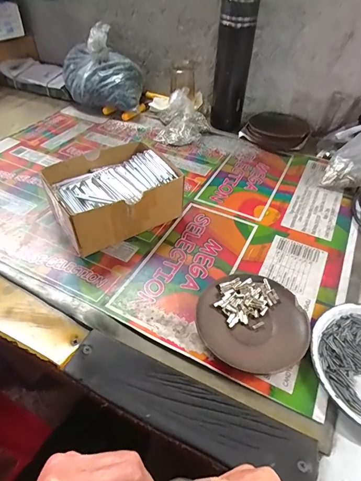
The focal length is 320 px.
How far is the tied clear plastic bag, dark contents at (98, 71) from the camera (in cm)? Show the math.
Endpoints: (100, 21), (100, 107)
Real size ≈ 18.6 cm
Apparent size = 107 - 21 = 86 px
Depth = focal length × real size / apparent size = 320 × 18.6 / 86 = 69.2 cm
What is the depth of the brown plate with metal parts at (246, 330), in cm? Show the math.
Endpoints: (195, 325), (310, 325)
Real size ≈ 12.2 cm
Apparent size = 310 - 195 = 115 px
Depth = focal length × real size / apparent size = 320 × 12.2 / 115 = 33.9 cm
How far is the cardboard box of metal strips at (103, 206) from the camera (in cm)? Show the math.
Endpoints: (57, 221), (179, 171)
Real size ≈ 18.2 cm
Apparent size = √((179 - 57)² + (221 - 171)²) = 132 px
Depth = focal length × real size / apparent size = 320 × 18.2 / 132 = 44.1 cm
